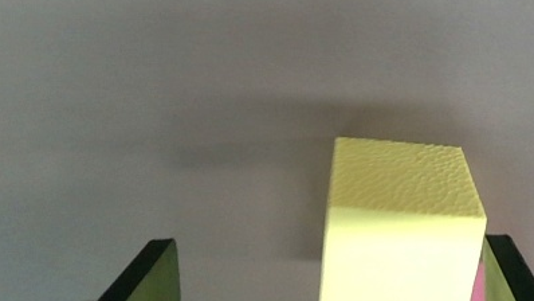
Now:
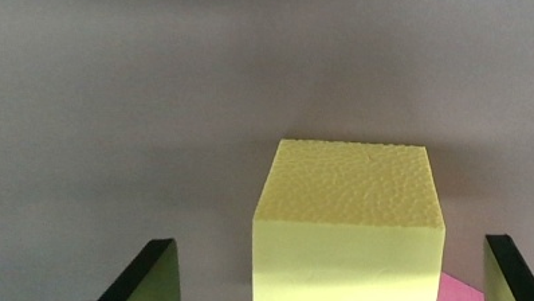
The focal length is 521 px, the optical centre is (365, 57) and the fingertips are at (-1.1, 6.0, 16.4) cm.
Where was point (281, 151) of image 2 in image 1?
[339, 147]
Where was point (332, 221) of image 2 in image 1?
[393, 209]
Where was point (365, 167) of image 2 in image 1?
[413, 164]
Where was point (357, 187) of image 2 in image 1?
[409, 181]
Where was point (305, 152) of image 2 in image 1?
[360, 149]
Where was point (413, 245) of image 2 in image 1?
[461, 231]
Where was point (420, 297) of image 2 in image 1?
[464, 273]
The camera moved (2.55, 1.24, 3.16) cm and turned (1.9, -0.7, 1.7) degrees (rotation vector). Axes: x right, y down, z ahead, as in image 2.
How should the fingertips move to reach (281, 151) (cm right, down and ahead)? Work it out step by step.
Same point in image 1: (339, 147)
Lens distortion: small
With the camera's turn undone = (339, 147) rotated by (-1.9, 0.7, -1.7) degrees = (348, 165)
Disparity in x = 348 - 281 = 67 px
Pixels from centre = 348 - 365 = -17 px
Depth = (focal length × move right - pixels from centre × move ahead) / disparity = (521 × 2.55 - (-17) × 3.16) / 67 = (1328.55 - (-53.72)) / 67 = 1382.27 / 67 = 20.6 cm
Right of the camera = (x - centre x) × depth / focal length = (281 - 365) × 20.6 / 521 = -3.3 cm
Down from the camera = (y - centre y) × depth / focal length = (151 - 57) × 20.6 / 521 = 3.7 cm
Offset = (right, down, depth) - fingertips = (-3.3, 3.7, 20.6) - (-1.1, 6.0, 16.4) = (-2.2, -2.3, 4.2) cm
Between the fingers? no
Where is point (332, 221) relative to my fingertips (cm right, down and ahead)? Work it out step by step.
Same point in image 1: (393, 209)
Lens distortion: small
With the camera's turn undone = (393, 209) rotated by (-1.9, 0.7, -1.7) degrees = (405, 227)
Disparity in x = 405 - 332 = 73 px
Pixels from centre = 405 - 365 = 40 px
Depth = (focal length × move right - pixels from centre × move ahead) / disparity = (521 × 2.55 - 40 × 3.16) / 73 = (1328.55 - 126.4) / 73 = 1202.15 / 73 = 16.5 cm
Right of the camera = (x - centre x) × depth / focal length = (332 - 365) × 16.5 / 521 = -1.0 cm
Down from the camera = (y - centre y) × depth / focal length = (221 - 57) × 16.5 / 521 = 5.2 cm
Offset = (right, down, depth) - fingertips = (-1.0, 5.2, 16.5) - (-1.1, 6.0, 16.4) = (0.1, -0.8, 0.1) cm
Between the fingers? yes
